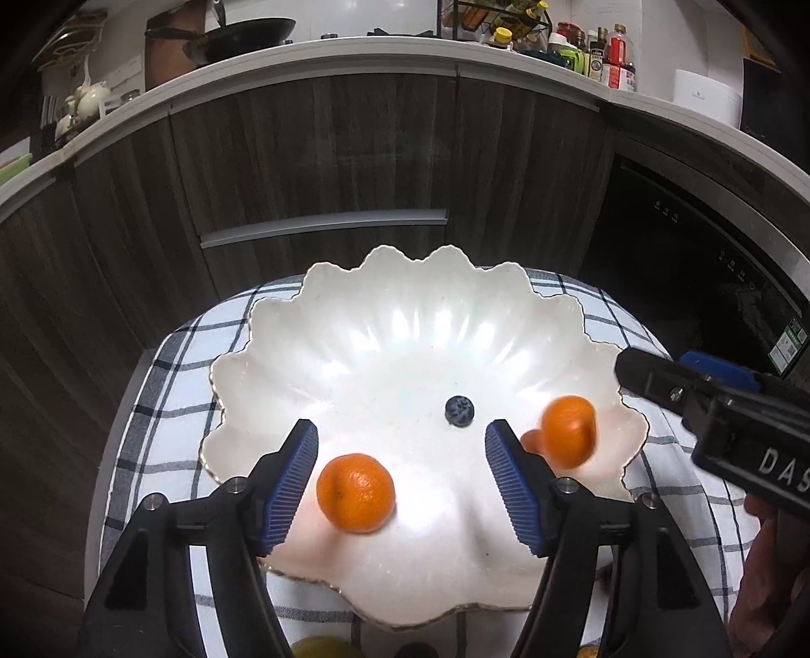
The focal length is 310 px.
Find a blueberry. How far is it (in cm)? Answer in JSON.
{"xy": [459, 410], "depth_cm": 21.4}
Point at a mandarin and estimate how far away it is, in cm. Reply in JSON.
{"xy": [356, 492], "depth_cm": 14.9}
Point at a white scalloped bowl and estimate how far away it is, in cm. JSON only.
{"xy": [405, 324], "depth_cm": 28.0}
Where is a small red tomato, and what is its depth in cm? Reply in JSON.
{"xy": [532, 439], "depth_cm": 19.5}
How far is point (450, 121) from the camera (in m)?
0.498
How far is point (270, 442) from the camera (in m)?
0.184
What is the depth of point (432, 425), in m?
0.221
